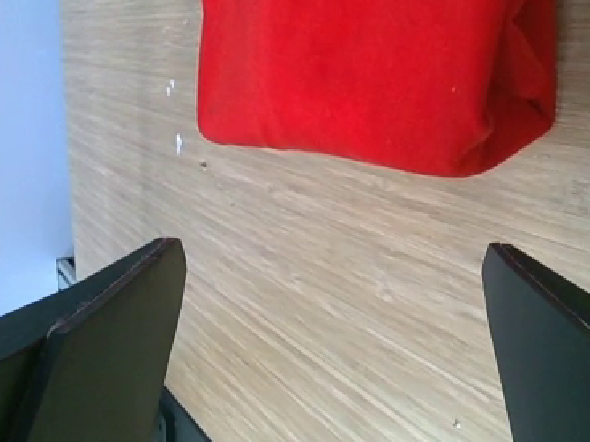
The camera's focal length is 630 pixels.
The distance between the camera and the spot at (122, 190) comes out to 605 mm.
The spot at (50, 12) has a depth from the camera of 779 mm.
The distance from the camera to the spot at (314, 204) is 330 mm.
